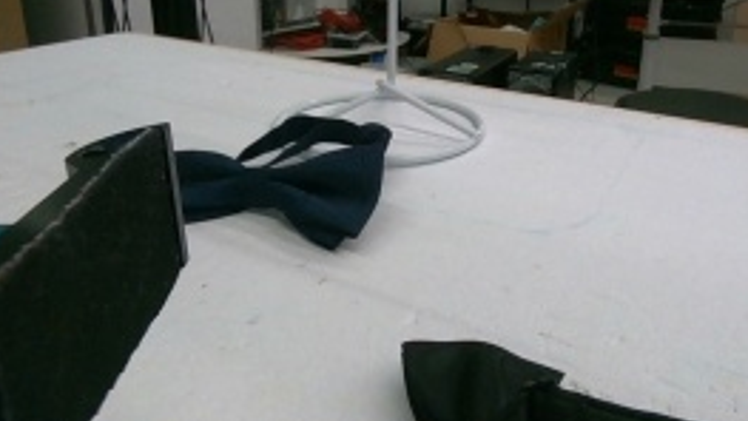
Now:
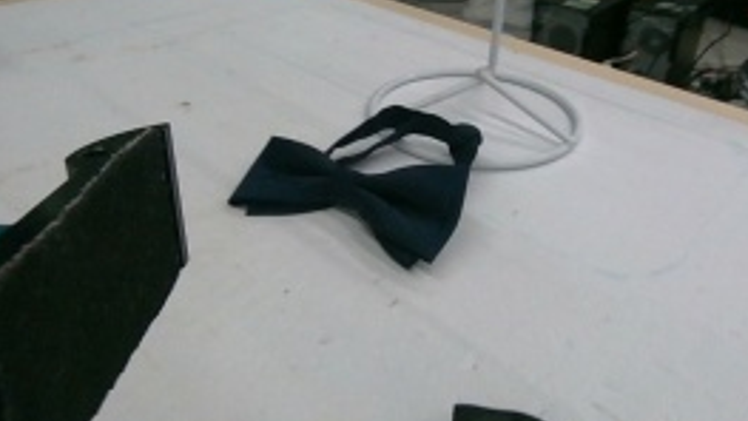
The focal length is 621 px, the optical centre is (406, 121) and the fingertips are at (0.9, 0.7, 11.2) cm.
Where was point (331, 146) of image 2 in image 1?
[237, 157]
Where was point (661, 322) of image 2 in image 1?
[589, 262]
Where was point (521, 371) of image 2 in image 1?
[464, 317]
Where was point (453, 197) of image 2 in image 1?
[371, 178]
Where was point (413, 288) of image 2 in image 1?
[341, 266]
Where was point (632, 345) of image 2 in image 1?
[566, 282]
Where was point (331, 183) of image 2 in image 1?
[243, 182]
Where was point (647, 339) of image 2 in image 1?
[578, 276]
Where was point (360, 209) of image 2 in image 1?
[276, 204]
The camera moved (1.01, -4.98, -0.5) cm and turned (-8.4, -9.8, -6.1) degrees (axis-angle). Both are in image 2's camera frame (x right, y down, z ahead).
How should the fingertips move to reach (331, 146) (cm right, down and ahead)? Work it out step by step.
Same point in image 1: (237, 157)
Lens distortion: small
Corrected for the turn = (237, 157) rotated by (8.4, 9.8, 6.1) degrees = (349, 54)
Parallax in y = 54 - 146 = -92 px
Pixels from centre = 54 - 121 = -67 px
Depth = (focal length * move down - pixels from centre * move ahead) / parallax = (621 * (-4.98) - (-67) * (-0.5)) / (-92) = (-3092.58 - 33.5) / (-92) = -3126.08 / (-92) = 34.0 cm
Right of the camera = (x - centre x) * depth / focal length = (331 - 406) * 34.0 / 621 = -4.1 cm
Down from the camera = (y - centre y) * depth / focal length = (146 - 121) * 34.0 / 621 = 1.4 cm
From the fingertips = (right, down, depth) - fingertips = (-4.1, 1.4, 34.0) - (0.9, 0.7, 11.2) = (-5.0, 0.7, 22.8) cm
If I closed now, would that point be between the fingertips? no
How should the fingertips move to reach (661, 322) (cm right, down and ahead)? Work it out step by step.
Same point in image 1: (589, 262)
Lens distortion: small
Corrected for the turn = (589, 262) rotated by (8.4, 9.8, 6.1) degrees = (693, 200)
Parallax in y = 200 - 322 = -122 px
Pixels from centre = 200 - 121 = 79 px
Depth = (focal length * move down - pixels from centre * move ahead) / parallax = (621 * (-4.98) - 79 * (-0.5)) / (-122) = (-3092.58 - (-39.5)) / (-122) = -3053.08 / (-122) = 25.0 cm
Right of the camera = (x - centre x) * depth / focal length = (661 - 406) * 25.0 / 621 = 10.3 cm
Down from the camera = (y - centre y) * depth / focal length = (322 - 121) * 25.0 / 621 = 8.1 cm
From the fingertips = (right, down, depth) - fingertips = (10.3, 8.1, 25.0) - (0.9, 0.7, 11.2) = (9.4, 7.4, 13.8) cm
If I closed now, would that point be between the fingertips? no
